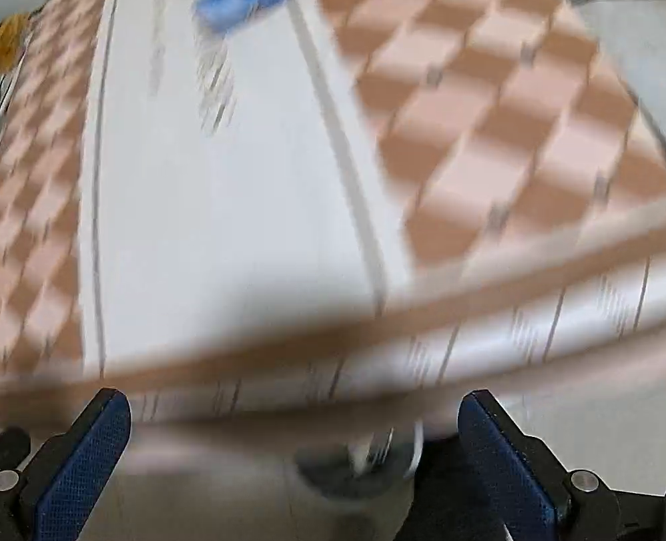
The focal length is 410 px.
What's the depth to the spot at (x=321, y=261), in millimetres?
Roughly 253 millimetres from the viewpoint.

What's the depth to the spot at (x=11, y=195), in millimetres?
Roughly 357 millimetres from the viewpoint.

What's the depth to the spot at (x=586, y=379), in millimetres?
Roughly 207 millimetres from the viewpoint.

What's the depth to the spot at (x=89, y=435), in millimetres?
Roughly 83 millimetres from the viewpoint.

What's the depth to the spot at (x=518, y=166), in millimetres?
Roughly 236 millimetres from the viewpoint.

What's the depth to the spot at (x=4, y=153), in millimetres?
Roughly 383 millimetres from the viewpoint.

